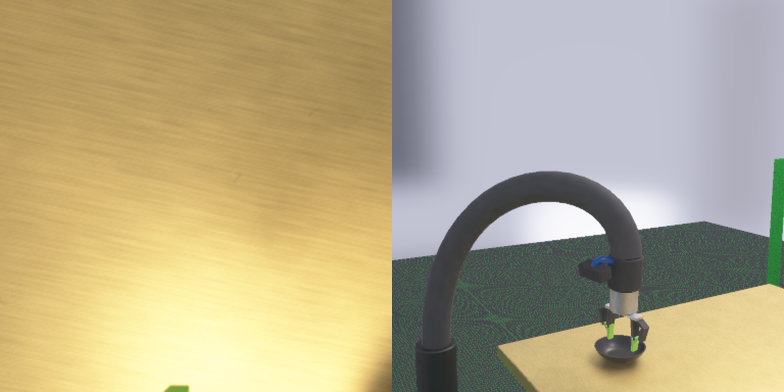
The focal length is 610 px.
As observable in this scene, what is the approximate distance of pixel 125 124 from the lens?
0.238m

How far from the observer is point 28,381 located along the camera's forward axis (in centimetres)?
25.5

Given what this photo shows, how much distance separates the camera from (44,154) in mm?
245

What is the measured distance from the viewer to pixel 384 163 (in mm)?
219

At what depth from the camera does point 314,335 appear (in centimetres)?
23.0

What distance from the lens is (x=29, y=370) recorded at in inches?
10.01

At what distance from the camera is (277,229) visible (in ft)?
0.752
